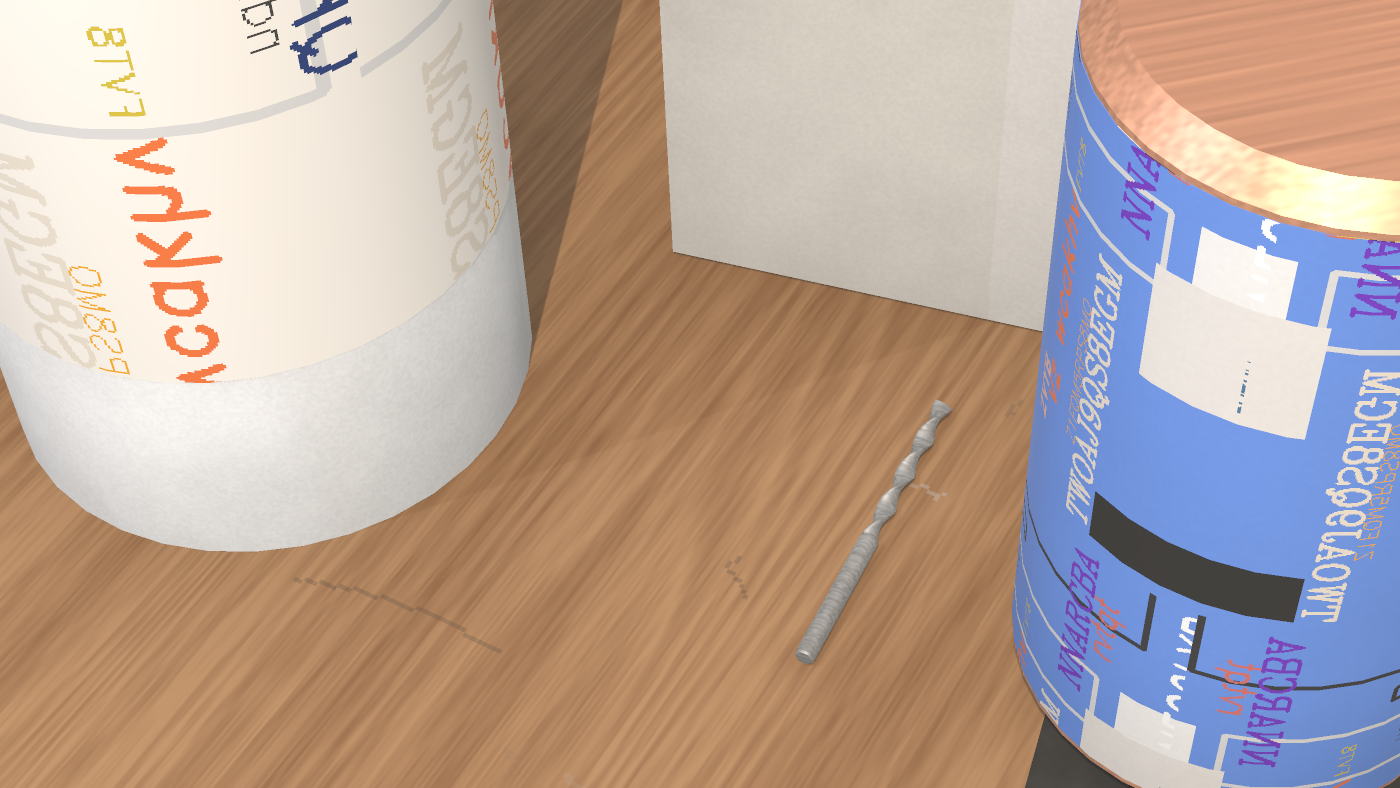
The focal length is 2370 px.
> Camera-to-point at (244, 374) range in m?
0.349 m
> How far from the camera would you say the point at (691, 295) is in m?
0.414 m
> which is deeper the point at (1159, 596) or the point at (329, 515)
The point at (329, 515)
> How far does the camera sit from the point at (457, 355) in m?
0.371 m
> Assess if the point at (505, 15) is at a larger distance from the camera than the point at (251, 12). (yes/no)
Yes
